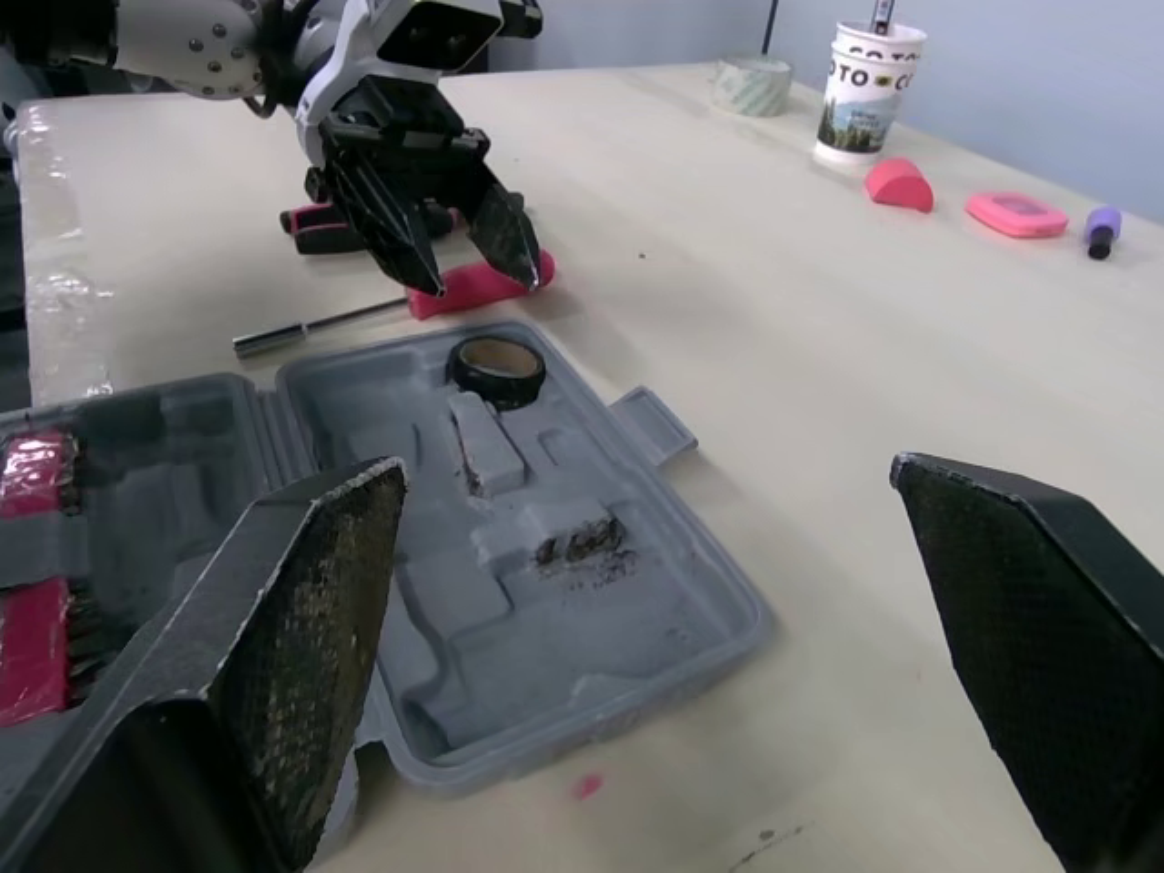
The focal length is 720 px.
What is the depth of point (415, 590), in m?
0.233
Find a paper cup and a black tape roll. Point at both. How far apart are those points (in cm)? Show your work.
Paper cup: at (862, 91), depth ≈ 55.7 cm
Black tape roll: at (499, 368), depth ≈ 31.8 cm
Gap across the image ≈ 35.2 cm
Depth gap = 55.7 − 31.8 = 23.9 cm
Total distance = √(gap across the image² + depth gap²) = √(35.2² + 23.9²) = 42.5 cm
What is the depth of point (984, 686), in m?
0.080
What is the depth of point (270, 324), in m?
0.363
